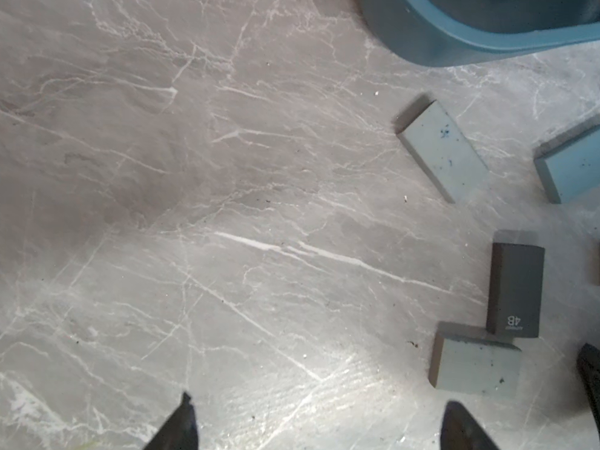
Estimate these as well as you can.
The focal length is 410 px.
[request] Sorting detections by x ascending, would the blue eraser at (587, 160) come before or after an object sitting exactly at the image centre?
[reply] after
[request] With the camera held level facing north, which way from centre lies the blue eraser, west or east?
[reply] east
